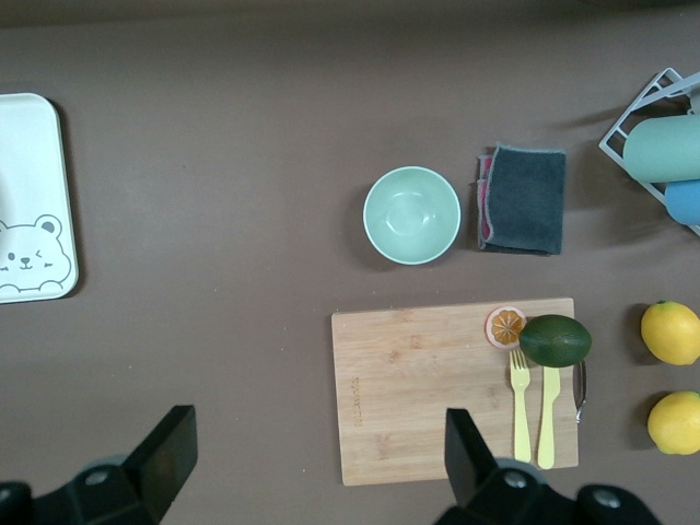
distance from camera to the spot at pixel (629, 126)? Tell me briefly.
Roughly 57.1 cm.
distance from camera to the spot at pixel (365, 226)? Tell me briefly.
Roughly 52.3 cm.
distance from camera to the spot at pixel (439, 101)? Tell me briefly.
Roughly 56.7 cm.
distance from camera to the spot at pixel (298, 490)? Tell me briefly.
Roughly 58.7 cm.
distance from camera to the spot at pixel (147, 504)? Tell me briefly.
Roughly 11.3 cm.
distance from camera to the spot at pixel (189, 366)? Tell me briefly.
Roughly 57.5 cm.
